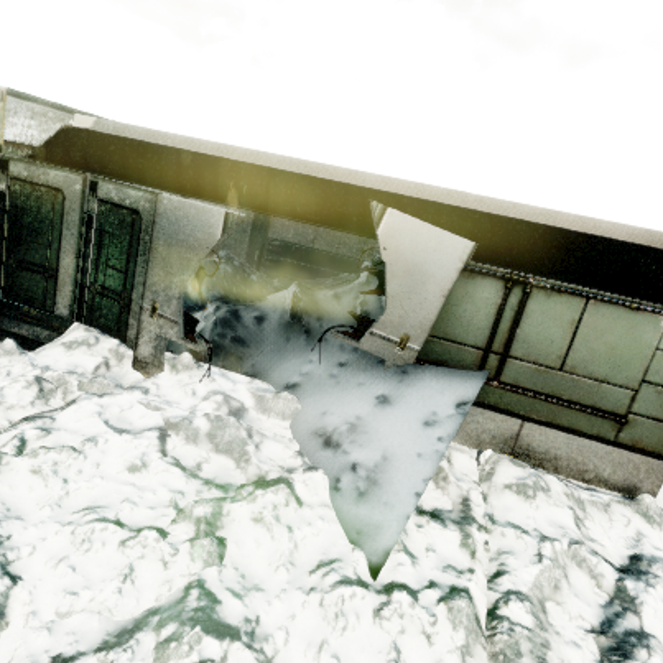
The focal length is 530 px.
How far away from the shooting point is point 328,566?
4955mm

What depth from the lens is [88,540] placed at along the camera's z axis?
4470mm

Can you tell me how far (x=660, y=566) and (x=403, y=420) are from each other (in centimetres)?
305

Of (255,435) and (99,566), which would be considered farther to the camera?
(255,435)

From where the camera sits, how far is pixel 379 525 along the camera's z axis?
549 cm

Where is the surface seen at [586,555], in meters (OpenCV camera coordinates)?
(2.69, 2.40, 5.98)

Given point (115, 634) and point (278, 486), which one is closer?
point (115, 634)

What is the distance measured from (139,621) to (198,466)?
6.89 ft

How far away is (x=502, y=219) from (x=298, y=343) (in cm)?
354

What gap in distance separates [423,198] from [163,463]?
5507mm

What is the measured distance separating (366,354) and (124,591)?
468cm

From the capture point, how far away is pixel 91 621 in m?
3.89

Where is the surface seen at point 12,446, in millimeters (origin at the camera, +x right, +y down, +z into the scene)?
(-3414, 1229, 5222)

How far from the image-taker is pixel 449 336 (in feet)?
24.3

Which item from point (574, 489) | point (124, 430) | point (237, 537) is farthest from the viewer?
point (574, 489)

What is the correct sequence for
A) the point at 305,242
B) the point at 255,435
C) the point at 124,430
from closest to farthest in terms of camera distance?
the point at 124,430 → the point at 255,435 → the point at 305,242

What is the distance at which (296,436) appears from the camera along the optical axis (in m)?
6.93

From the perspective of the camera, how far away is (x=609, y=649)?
5018 mm

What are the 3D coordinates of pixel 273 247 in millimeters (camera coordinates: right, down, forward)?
(-1325, -1865, 11669)

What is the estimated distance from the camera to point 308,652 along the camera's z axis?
415cm

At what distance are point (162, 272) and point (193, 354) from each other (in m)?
2.07

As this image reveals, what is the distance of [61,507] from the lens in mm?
4815

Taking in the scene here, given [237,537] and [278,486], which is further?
[278,486]
